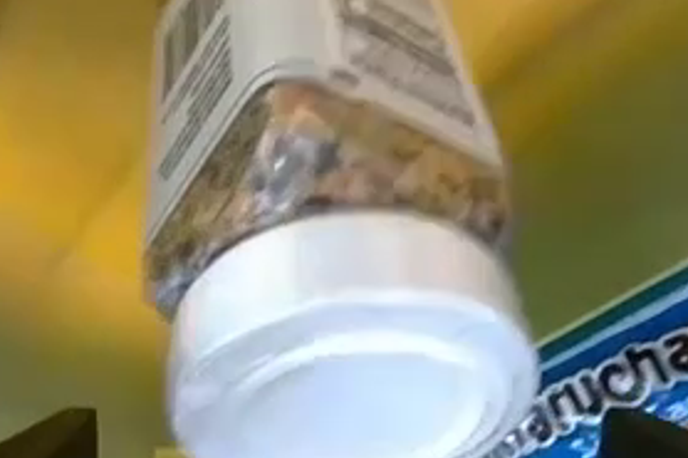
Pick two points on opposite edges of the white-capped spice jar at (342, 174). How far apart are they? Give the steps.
Actual span ≈ 5.1 cm
Edge pixels: (147, 206), (499, 150)
Span in the image = √((499 - 147)² + (206 - 150)²) = 356 px
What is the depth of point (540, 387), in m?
0.165
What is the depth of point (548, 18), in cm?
18.0
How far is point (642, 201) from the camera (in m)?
0.161
